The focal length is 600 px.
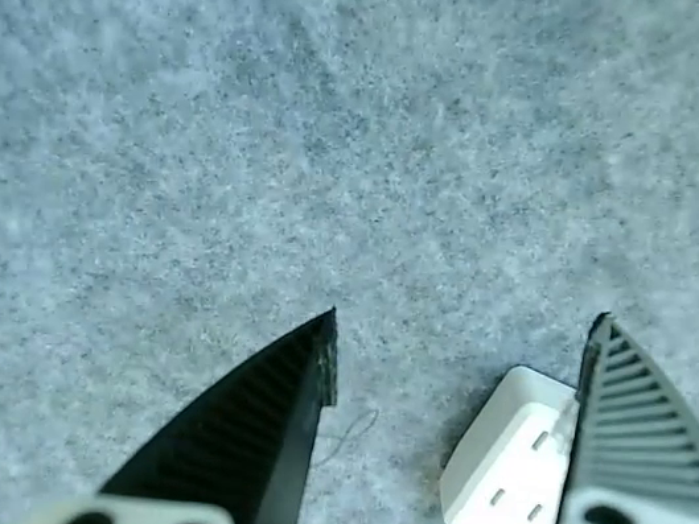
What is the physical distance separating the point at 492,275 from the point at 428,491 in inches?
3.08

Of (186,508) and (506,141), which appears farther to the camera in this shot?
(506,141)

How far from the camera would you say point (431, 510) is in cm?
19.3

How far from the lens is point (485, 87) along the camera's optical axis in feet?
0.43

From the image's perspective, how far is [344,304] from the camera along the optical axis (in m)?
0.16

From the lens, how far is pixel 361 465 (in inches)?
7.26

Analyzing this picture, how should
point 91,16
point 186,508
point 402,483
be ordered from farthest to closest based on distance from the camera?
point 402,483
point 91,16
point 186,508

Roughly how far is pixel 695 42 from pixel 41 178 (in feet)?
0.50

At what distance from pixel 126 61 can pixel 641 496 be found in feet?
0.41

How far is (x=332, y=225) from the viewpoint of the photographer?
0.15 m

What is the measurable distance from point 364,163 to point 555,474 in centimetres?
9.8

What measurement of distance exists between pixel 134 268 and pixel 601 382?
0.11 m

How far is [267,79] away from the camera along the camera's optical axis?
5.21 inches

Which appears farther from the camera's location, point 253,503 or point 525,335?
point 525,335

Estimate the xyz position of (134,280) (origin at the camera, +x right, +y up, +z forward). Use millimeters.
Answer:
(-55, -5, 156)

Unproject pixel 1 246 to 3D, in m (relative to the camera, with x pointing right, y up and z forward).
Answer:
(-0.087, 0.004, 0.152)

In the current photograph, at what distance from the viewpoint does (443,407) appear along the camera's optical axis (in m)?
0.17

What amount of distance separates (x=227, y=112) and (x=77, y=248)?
0.05m

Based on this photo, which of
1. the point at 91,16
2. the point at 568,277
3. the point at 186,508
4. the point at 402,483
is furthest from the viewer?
the point at 402,483

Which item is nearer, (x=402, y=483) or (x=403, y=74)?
(x=403, y=74)

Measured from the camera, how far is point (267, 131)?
13.8 centimetres

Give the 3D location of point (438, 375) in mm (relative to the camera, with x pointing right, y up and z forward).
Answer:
(25, -32, 169)

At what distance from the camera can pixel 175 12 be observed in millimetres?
126
